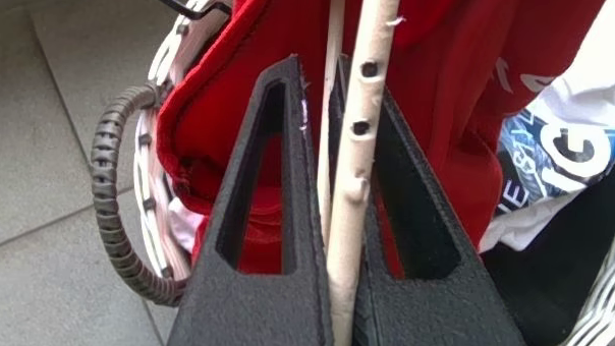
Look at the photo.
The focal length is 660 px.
- point 585,323 depth value: 0.474m
- front-most of point 8,7, point 612,64: Point 612,64
- point 151,341 camera distance: 0.704m
- point 13,327 z distance from camera: 0.669m
